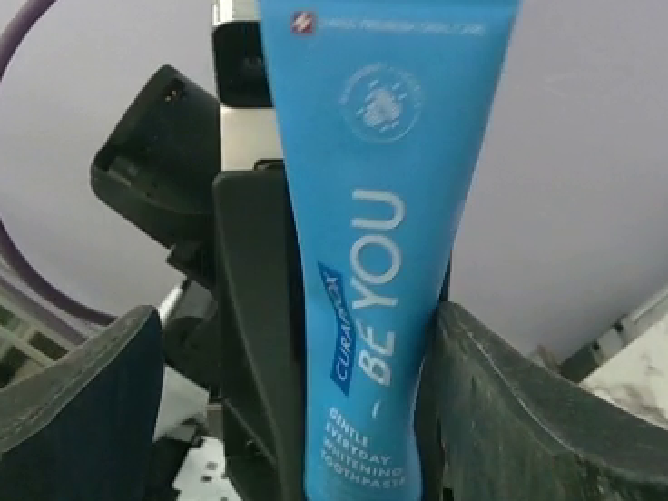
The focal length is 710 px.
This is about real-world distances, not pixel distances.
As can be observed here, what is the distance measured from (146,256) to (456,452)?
616mm

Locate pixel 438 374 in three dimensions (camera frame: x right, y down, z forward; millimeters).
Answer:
(20, 24, 140)

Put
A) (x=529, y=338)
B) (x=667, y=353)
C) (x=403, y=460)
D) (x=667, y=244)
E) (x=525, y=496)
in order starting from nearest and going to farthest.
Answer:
1. (x=525, y=496)
2. (x=403, y=460)
3. (x=667, y=353)
4. (x=667, y=244)
5. (x=529, y=338)

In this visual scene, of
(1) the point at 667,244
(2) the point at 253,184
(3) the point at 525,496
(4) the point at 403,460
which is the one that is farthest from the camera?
(1) the point at 667,244

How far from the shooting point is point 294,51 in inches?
4.65

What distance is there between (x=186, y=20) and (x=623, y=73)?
382mm

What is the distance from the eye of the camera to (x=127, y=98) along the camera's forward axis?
2.055ft

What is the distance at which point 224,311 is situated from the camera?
212mm

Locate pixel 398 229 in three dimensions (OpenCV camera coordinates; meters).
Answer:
(0.012, -0.004, 0.130)

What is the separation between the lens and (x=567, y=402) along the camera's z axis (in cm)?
9.1

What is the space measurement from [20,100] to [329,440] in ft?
1.90

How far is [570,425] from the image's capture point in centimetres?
8.3

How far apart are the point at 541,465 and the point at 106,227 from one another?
662 millimetres

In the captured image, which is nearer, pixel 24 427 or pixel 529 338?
pixel 24 427

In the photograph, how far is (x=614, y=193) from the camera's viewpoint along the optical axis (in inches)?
26.52

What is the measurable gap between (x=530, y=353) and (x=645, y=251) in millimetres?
158

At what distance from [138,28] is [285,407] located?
49.2 cm

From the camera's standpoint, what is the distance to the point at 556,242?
2.299ft

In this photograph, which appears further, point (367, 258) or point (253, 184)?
point (253, 184)

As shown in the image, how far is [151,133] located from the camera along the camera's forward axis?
0.28 meters

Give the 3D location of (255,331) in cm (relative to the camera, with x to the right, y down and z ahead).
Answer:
(-2.2, 2.2, 19.9)

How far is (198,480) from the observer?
522 millimetres
